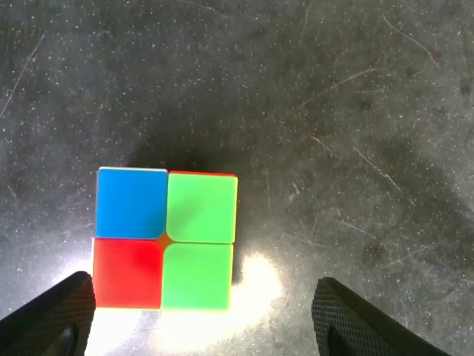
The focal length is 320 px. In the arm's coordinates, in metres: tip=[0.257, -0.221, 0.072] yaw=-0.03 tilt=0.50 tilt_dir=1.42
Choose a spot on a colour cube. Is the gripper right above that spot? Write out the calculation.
Colour cube: pixel (166, 237)
Spot straight below the gripper: (200, 261)
Error right in the picture ≈ -0.013 m
Error up in the picture ≈ 0.009 m
Picture right, in the arm's axes = (cos(yaw), sin(yaw)) = (cos(-0.03), sin(-0.03)) = (1.000, -0.030)
Picture up, in the arm's axes = (-sin(yaw), cos(yaw)) = (0.030, 1.000)
Move = error right × picture right + error up × picture up = -0.013 × (1.000, -0.030) + 0.009 × (0.030, 1.000) = (-0.013, 0.009) m
Target = tip + move = (0.257, -0.221) + (-0.013, 0.009) = (0.244, -0.212) m
Length of the move = √((-0.013)² + 0.009²) = 0.016 m
Lined up (within 0.02 m)? 0.016 < 0.02, so yes
